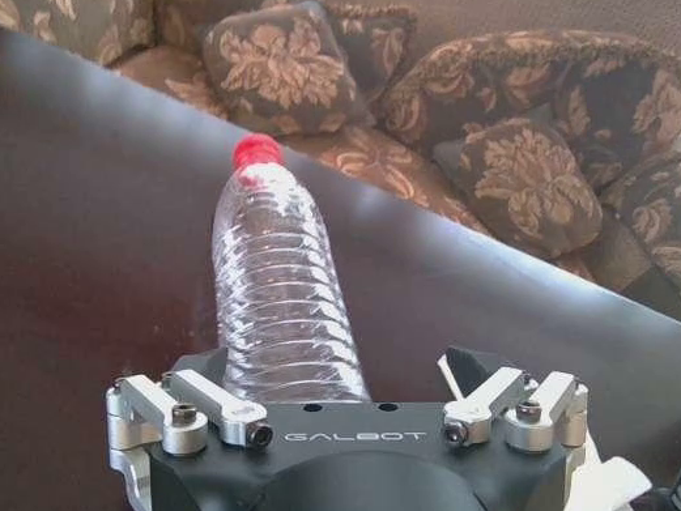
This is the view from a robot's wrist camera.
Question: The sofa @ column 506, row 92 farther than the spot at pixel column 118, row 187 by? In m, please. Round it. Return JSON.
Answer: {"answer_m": 1.0}

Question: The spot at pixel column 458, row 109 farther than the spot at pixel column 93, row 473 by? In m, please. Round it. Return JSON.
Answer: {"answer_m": 1.1}

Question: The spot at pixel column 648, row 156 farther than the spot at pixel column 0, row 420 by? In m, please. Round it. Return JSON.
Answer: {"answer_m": 1.2}

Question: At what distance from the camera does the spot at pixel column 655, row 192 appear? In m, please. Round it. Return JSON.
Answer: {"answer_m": 1.3}

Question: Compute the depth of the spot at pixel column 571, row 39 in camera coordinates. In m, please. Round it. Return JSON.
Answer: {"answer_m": 1.3}

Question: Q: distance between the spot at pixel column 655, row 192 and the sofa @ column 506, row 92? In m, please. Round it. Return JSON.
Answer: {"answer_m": 0.4}

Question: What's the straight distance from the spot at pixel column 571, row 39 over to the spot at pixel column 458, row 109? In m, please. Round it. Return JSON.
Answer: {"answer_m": 0.3}

